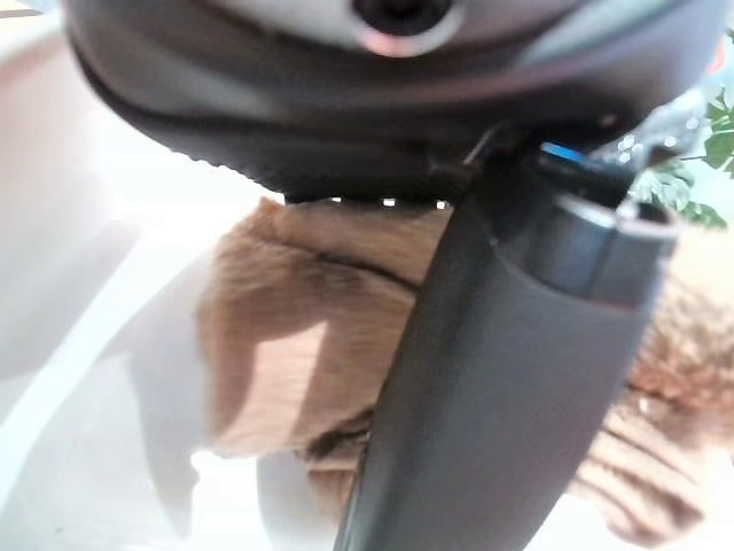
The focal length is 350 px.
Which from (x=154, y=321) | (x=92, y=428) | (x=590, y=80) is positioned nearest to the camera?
(x=590, y=80)

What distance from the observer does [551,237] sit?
5.1cm

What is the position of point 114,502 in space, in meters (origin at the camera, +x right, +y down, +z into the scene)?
(-0.077, 0.061, 0.099)

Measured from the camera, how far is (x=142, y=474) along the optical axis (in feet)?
0.345

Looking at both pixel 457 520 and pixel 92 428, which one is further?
pixel 92 428

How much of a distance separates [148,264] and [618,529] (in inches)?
6.96

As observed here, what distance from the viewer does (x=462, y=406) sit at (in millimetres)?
61

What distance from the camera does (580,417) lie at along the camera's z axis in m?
0.062

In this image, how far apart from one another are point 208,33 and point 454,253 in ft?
0.153

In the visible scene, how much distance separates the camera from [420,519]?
0.070 m

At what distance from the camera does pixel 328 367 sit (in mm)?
84

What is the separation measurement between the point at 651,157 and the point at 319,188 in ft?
0.206

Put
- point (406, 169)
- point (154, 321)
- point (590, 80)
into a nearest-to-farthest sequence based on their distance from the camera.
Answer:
point (590, 80)
point (406, 169)
point (154, 321)

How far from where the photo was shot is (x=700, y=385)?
0.072 meters

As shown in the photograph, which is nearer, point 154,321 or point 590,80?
point 590,80

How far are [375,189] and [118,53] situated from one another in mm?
46

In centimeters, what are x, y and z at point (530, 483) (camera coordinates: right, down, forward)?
(2.8, 3.7, 6.7)

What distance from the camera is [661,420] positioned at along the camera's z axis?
0.076 meters

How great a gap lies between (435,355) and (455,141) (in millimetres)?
37

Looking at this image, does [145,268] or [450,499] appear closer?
[450,499]

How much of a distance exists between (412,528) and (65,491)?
0.100 meters

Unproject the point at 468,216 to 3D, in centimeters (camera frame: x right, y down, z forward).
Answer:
(1.5, -1.3, 6.1)

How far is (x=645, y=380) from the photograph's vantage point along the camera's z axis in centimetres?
7.7
